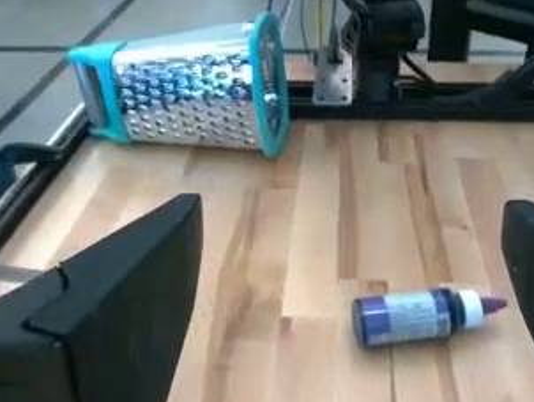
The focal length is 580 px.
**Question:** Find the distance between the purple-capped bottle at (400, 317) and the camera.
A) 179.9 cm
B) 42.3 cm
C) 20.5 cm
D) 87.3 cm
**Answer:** B

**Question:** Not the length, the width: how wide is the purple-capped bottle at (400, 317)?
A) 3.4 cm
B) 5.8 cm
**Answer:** A

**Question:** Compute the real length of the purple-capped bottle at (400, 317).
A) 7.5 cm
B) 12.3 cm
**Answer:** B

